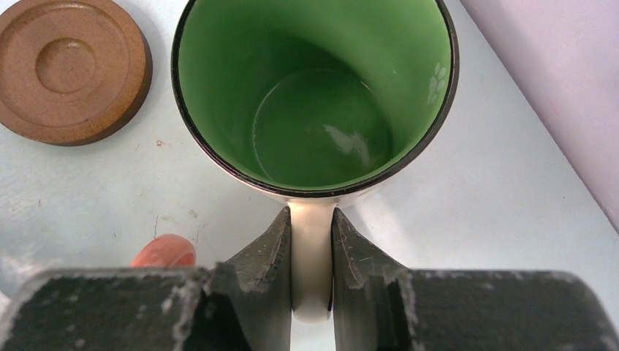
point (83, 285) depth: 0.033 m
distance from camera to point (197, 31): 0.118 m
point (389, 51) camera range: 0.142 m
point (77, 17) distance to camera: 0.216 m
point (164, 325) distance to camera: 0.031 m
